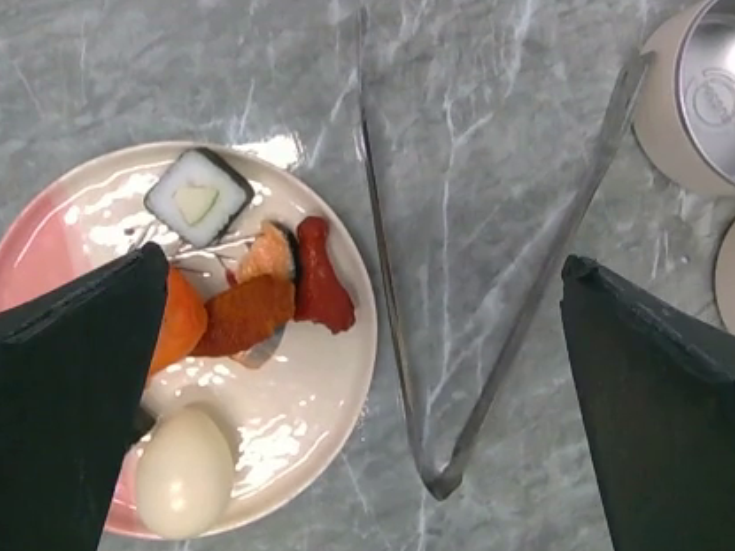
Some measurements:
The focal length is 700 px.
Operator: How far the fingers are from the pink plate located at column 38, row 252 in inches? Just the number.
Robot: 11.0
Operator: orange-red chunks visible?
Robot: Yes.
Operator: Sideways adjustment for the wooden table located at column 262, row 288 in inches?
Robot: Wooden table not visible.
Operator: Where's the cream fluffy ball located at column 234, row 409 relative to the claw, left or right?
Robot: Cream fluffy ball not visible.
